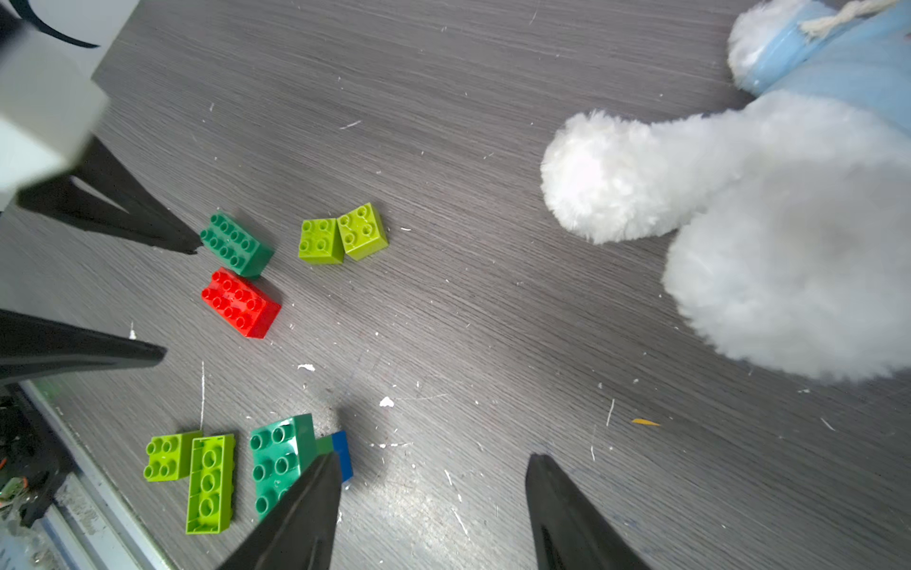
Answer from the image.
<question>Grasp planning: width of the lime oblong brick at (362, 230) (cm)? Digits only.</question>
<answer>3.5</answer>
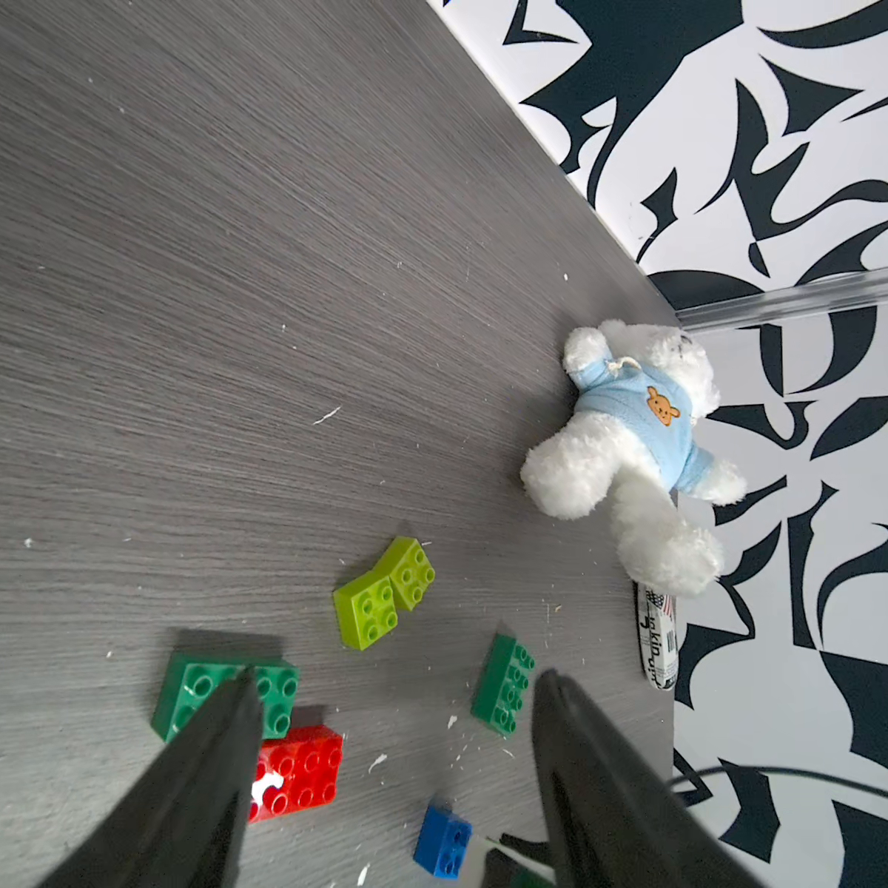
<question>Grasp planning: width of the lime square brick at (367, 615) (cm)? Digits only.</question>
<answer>3.6</answer>
